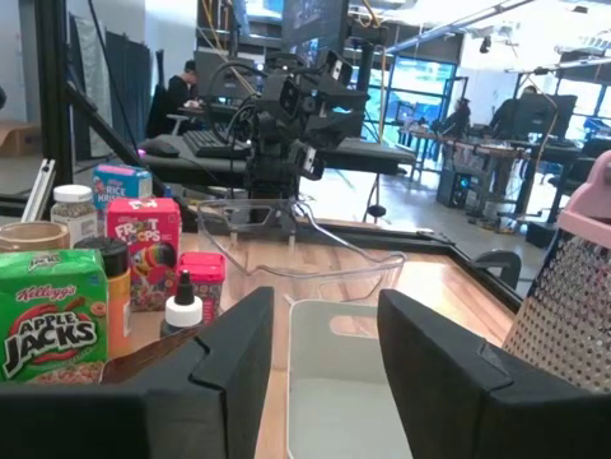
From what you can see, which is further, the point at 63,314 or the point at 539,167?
the point at 539,167

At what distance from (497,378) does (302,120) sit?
55.7cm

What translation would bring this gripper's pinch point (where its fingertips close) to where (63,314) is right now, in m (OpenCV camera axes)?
(-0.180, 0.041, 0.177)

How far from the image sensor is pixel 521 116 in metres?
4.205

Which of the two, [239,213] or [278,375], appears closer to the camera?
[278,375]

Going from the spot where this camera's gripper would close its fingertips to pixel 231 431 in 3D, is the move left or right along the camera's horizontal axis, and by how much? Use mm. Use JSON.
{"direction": "left", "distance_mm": 19}

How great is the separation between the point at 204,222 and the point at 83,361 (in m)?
0.459

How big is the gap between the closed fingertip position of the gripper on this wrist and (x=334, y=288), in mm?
493

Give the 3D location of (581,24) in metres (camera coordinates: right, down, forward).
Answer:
(2.907, -2.158, 4.402)

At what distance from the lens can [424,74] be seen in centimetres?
478.6

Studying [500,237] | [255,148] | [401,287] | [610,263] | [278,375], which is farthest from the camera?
[500,237]

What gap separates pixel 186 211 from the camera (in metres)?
0.737

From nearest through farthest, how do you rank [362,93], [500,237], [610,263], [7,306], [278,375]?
1. [7,306]
2. [610,263]
3. [278,375]
4. [362,93]
5. [500,237]

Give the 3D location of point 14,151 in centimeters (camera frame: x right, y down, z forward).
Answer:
(-339.8, -91.6, 471.3)

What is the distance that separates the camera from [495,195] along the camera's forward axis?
443.6 centimetres

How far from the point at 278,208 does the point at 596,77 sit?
5.097m

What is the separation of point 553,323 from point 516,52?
5.125 meters

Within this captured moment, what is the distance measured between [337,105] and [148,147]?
0.724m

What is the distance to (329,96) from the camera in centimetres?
57.0

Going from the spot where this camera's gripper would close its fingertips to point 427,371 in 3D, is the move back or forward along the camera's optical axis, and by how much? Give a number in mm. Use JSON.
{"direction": "back", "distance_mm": 32}

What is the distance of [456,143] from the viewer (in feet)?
14.970

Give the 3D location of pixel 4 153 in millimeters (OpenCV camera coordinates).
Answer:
(-3476, -876, 4653)

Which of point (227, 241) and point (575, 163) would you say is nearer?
point (227, 241)

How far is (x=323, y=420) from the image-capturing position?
0.341m

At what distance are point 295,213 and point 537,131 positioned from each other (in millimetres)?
4270

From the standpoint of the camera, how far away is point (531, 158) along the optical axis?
4147mm

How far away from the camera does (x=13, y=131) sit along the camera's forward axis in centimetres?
462.5
